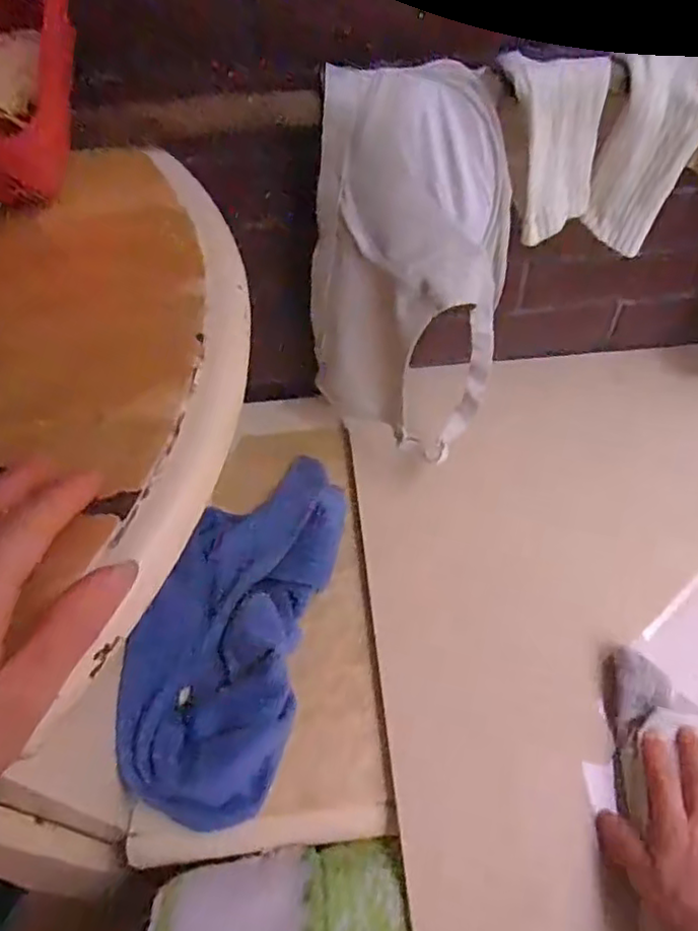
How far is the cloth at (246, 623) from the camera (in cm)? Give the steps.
Endpoints: (299, 457), (199, 832)
Actual size ~ 33.2 cm
Apparent size = sqrt((299 - 199)**2 + (832 - 457)**2) = 388 px
Focal length ~ 650 px
Depth = focal length * actual size / apparent size = 650 * 33.2 / 388 = 55.6 cm
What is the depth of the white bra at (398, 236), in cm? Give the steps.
Endpoints: (453, 60), (427, 457)
Actual size ~ 32.8 cm
Apparent size = sqrt((453 - 427)**2 + (457 - 60)**2) = 398 px
Depth = focal length * actual size / apparent size = 650 * 32.8 / 398 = 53.6 cm
